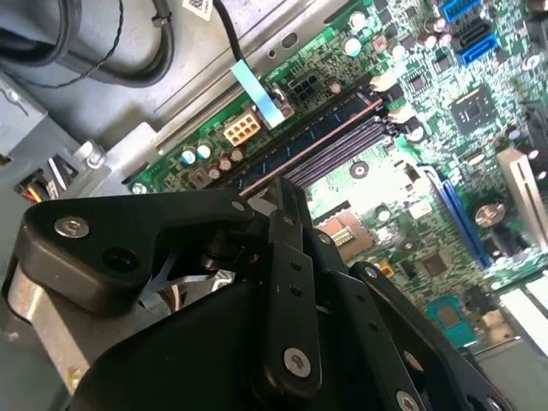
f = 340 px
Q: Determine the distance from the ram at (317, 128) to the small white power connector at (241, 130). (Unit: cm) Roughly is fine.
A: ~4cm
Q: Determine the distance from the spot at (312, 145) to the spot at (348, 317). (Unit: cm) Roughly is fine.
A: ~10cm
Q: Determine the distance from the spot at (522, 235) to the spot at (64, 37). (Unit: cm) Roughly is fine.
A: ~30cm
Q: Determine the distance from the spot at (37, 214) to the spot at (428, 96). (Unit: cm) Roughly is fine.
A: ~19cm
Q: how far away is the small white power connector at (241, 130) from the camera in this shot
(Unit: cm) Roughly is fine.
A: About 18cm from the camera.
